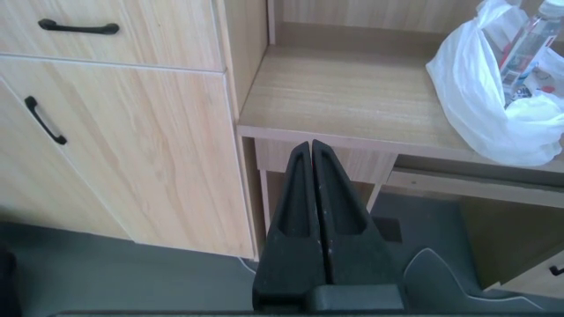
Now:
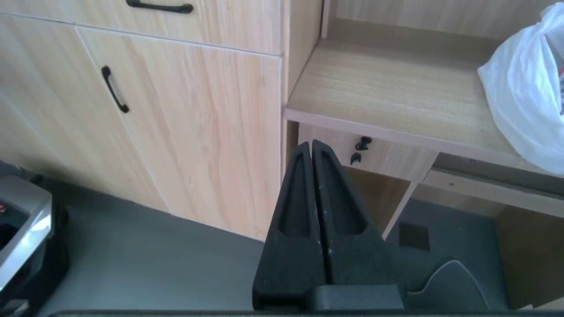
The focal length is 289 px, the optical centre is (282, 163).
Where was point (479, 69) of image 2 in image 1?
[427, 65]
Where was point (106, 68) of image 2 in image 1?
[30, 98]
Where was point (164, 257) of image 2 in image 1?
[131, 289]
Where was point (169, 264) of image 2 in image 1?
[138, 296]
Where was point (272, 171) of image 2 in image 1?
[234, 188]
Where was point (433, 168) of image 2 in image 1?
[394, 169]
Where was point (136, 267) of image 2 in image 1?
[101, 305]
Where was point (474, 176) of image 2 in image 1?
[434, 172]
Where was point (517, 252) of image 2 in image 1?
[481, 233]
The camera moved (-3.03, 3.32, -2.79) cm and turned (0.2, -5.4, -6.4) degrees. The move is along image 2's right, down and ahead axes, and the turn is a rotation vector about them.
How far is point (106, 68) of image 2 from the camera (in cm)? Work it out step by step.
Match in image 1: (30, 98)
Lens distortion: small
Without the rotation = (30, 98) rotated by (-0.2, 5.4, 6.4) degrees = (82, 79)
Parallax in x = 82 − 106 = -24 px
Pixels from centre = 82 − 282 = -200 px
Depth = (focal length × move right − pixels from centre × move ahead) / parallax = (289 × (-3.03) − (-200) × (-2.79)) / (-24) = (-875.67 − 558) / (-24) = -1433.67 / (-24) = 59.7 cm
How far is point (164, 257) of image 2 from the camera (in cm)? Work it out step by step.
Match in image 1: (131, 289)
Lens distortion: small
Without the rotation = (131, 289) rotated by (-0.2, 5.4, 6.4) degrees = (152, 269)
Parallax in x = 152 − 164 = -12 px
Pixels from centre = 152 − 282 = -130 px
Depth = (focal length × move right − pixels from centre × move ahead) / parallax = (289 × (-3.03) − (-130) × (-2.79)) / (-12) = (-875.67 − 362.7) / (-12) = -1238.37 / (-12) = 103.2 cm
